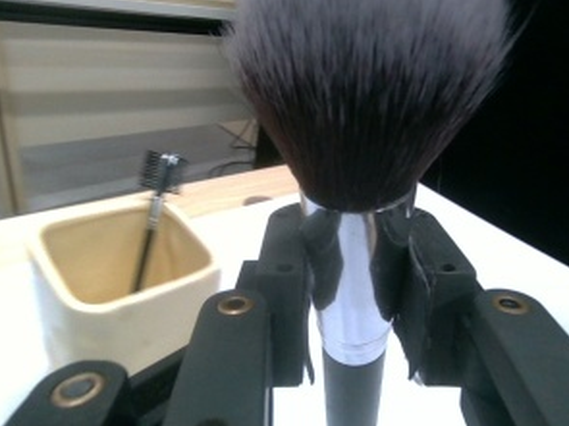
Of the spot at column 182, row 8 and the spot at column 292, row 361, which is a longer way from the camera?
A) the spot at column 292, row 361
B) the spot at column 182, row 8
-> B
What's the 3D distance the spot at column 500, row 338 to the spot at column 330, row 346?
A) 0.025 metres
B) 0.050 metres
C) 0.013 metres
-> B
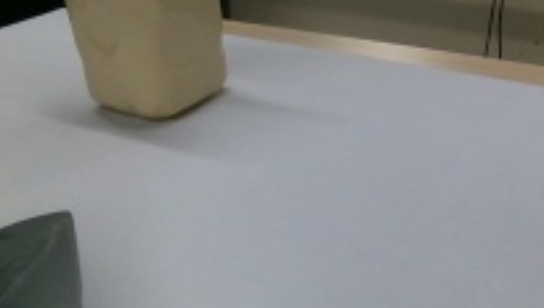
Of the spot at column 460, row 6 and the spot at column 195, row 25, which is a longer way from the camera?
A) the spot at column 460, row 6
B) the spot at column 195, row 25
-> A
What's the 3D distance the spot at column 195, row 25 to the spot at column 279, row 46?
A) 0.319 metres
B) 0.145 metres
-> B
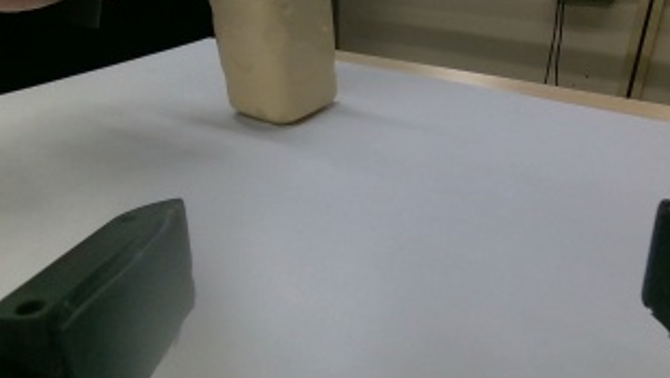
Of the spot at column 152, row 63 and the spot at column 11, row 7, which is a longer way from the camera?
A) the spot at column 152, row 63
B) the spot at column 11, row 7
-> A
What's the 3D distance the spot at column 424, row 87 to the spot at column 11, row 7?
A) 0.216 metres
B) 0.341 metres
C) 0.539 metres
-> B
